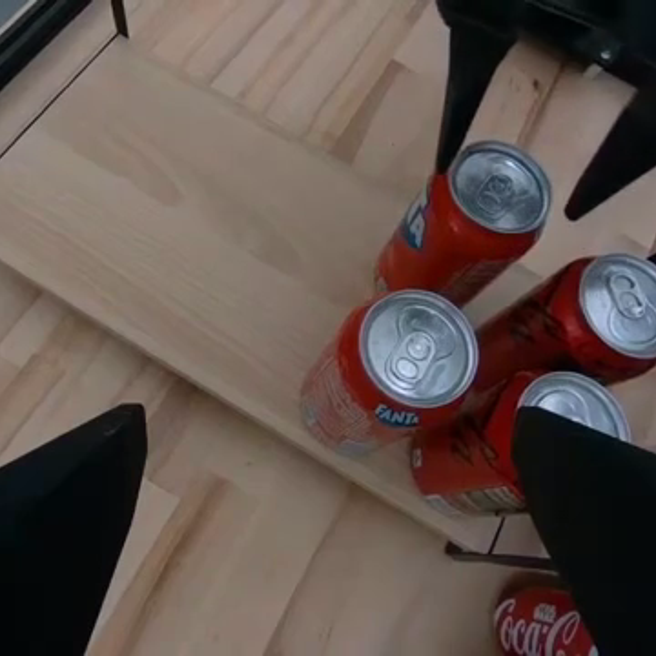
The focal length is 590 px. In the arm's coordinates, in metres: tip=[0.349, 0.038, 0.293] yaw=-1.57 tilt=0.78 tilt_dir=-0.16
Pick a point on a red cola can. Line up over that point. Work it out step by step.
Red cola can: at (594, 325)
Where the gripper would land: (227, 547)
Offset right in the image ≈ 0.158 m
Offset up in the image ≈ 0.089 m
Image right, in the arm's axes = (cos(yaw), sin(yaw)) = (cos(-1.57), sin(-1.57)) = (0.001, -1.000)
Image up, in the arm's axes = (-sin(yaw), cos(yaw)) = (1.000, 0.001)
Move = offset right × image right + offset up × image up = 0.158 × (0.001, -1.000) + 0.089 × (1.000, 0.001) = (0.089, -0.158) m
Goal = tip + move = (0.349, 0.038) + (0.089, -0.158) = (0.438, -0.120) m
Distance to move = √(0.089² + (-0.158)²) = 0.181 m
Lined up to begin with (within 0.02 m)? 0.181 ≥ 0.02, so no
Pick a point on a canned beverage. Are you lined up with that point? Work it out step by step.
Canned beverage: at (478, 215)
Where the gripper would land: (227, 547)
Offset right in the image ≈ 0.105 m
Offset up in the image ≈ 0.142 m
Image right, in the arm's axes = (cos(yaw), sin(yaw)) = (cos(-1.57), sin(-1.57)) = (0.001, -1.000)
Image up, in the arm's axes = (-sin(yaw), cos(yaw)) = (1.000, 0.001)
Move = offset right × image right + offset up × image up = 0.105 × (0.001, -1.000) + 0.142 × (1.000, 0.001) = (0.142, -0.105) m
Goal = tip + move = (0.349, 0.038) + (0.142, -0.105) = (0.491, -0.067) m
Distance to move = √(0.142² + (-0.105)²) = 0.177 m
Lined up (within 0.02 m)? 0.177 ≥ 0.02, so no
